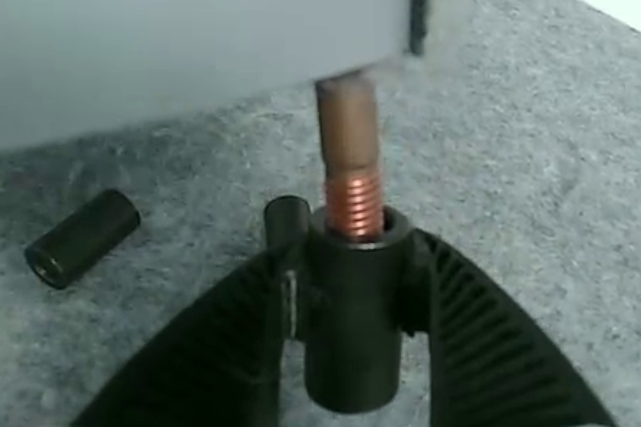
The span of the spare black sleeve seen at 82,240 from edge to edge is 1.7 centimetres.
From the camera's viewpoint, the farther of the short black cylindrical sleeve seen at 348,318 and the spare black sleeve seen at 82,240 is the spare black sleeve.
